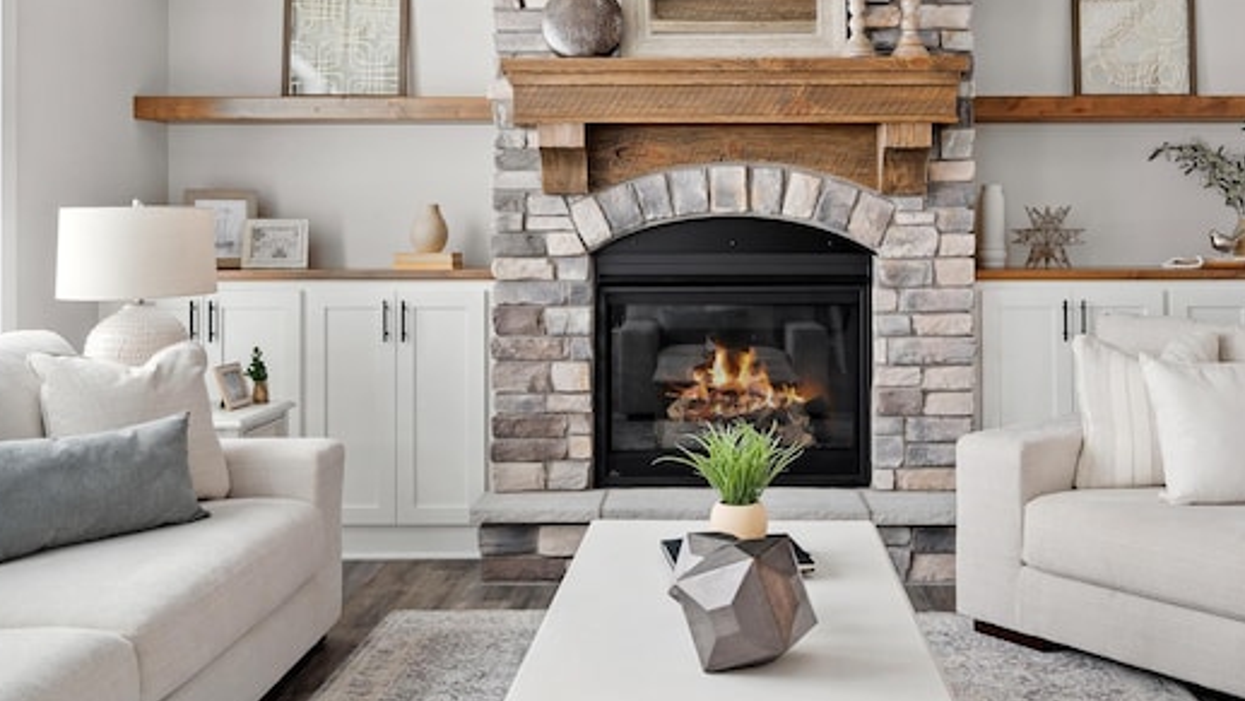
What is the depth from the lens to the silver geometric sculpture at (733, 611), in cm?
191.3
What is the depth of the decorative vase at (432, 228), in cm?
425.0
